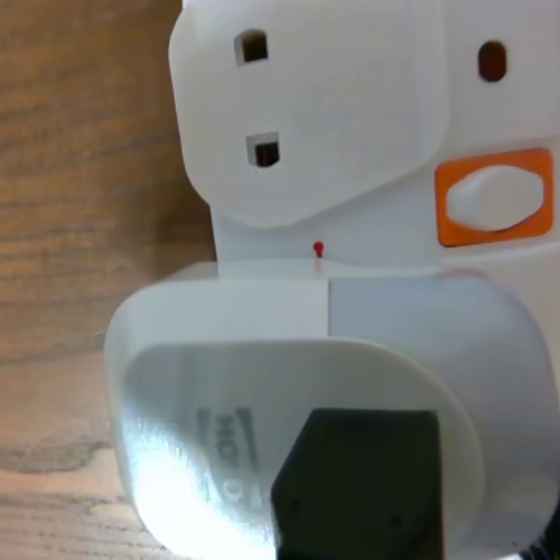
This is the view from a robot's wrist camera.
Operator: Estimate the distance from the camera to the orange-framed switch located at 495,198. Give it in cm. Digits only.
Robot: 8.8
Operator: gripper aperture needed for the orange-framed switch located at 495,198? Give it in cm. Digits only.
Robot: 2.1
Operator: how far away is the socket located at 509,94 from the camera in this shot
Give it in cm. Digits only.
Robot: 8.4
